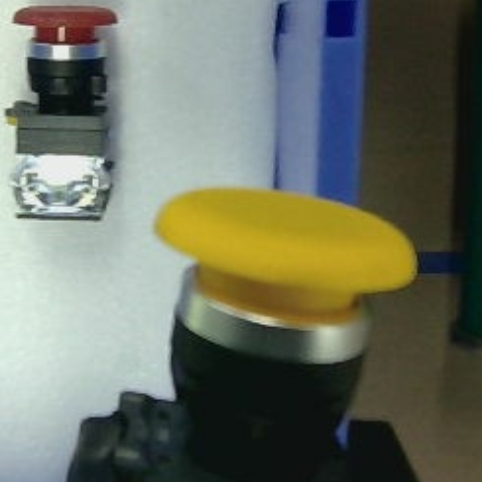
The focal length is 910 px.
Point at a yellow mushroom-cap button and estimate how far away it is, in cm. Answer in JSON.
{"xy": [280, 254], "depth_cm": 13.2}
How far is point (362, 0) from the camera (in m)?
0.248
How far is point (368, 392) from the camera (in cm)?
40.9
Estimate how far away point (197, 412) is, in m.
0.138
